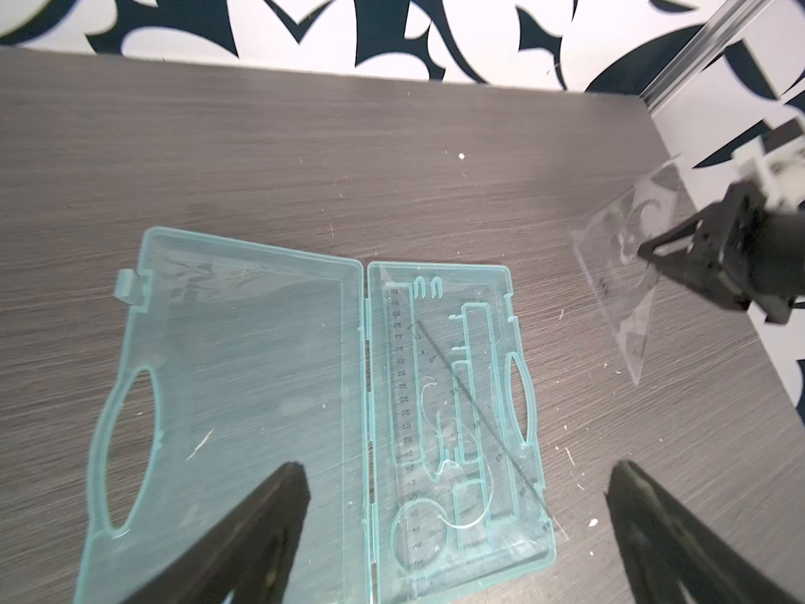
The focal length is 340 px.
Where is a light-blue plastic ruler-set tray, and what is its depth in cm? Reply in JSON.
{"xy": [256, 323], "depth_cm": 27.8}
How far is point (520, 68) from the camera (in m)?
0.50
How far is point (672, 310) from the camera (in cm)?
45.9
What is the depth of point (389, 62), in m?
0.43
